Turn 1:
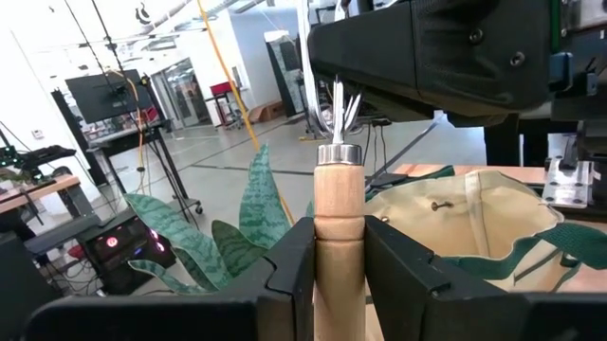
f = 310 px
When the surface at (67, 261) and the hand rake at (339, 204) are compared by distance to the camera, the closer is the hand rake at (339, 204).
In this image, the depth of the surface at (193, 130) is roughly 21.3 feet.
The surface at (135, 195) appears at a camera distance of 0.8 feet.
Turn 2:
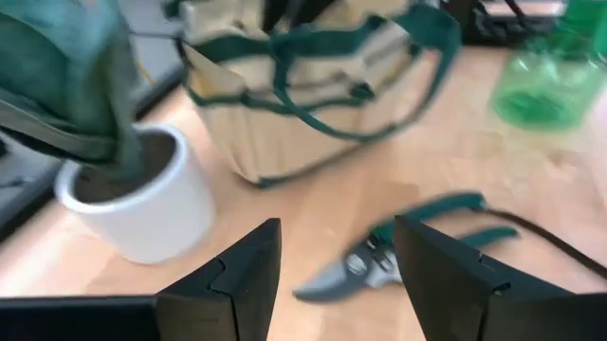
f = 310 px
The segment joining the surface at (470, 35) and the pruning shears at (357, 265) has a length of 1.3 feet.
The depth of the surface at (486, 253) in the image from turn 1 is 1.1 feet.
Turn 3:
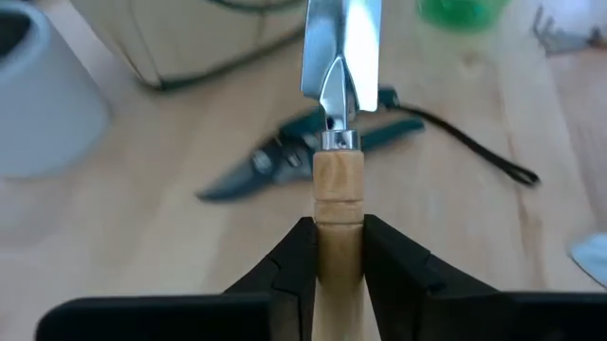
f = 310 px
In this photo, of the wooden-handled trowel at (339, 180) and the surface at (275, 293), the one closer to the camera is the surface at (275, 293).
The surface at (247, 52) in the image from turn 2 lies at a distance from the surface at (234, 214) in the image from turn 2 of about 0.5 feet.
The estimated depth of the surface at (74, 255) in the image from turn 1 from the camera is 7.4 feet.
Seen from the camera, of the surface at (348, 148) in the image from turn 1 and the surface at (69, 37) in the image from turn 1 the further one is the surface at (69, 37) in the image from turn 1.
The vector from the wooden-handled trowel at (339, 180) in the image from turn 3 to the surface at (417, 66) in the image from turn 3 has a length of 0.8 feet.
